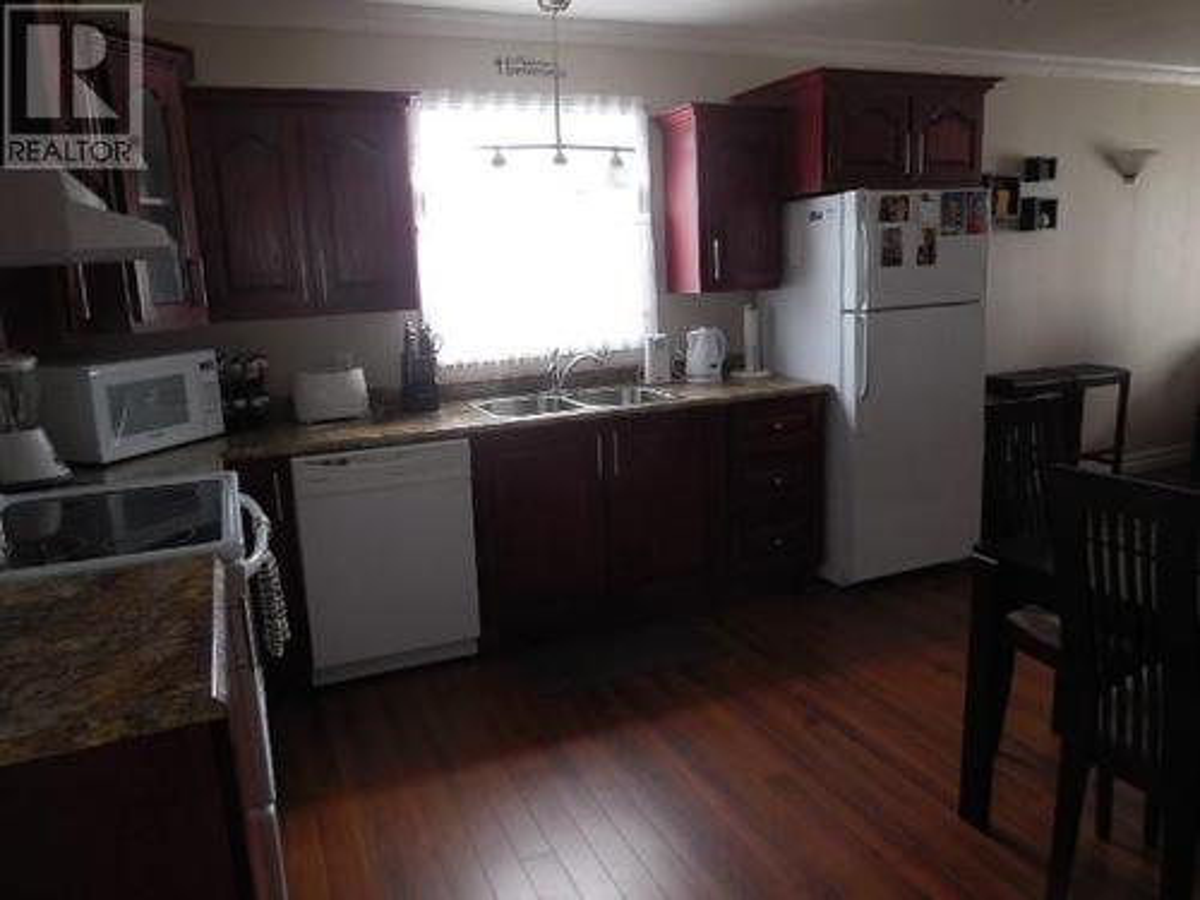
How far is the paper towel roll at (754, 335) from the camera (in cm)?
388.3
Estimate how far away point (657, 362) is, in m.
3.768
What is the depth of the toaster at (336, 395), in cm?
314.6
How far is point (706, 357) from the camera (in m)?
3.783
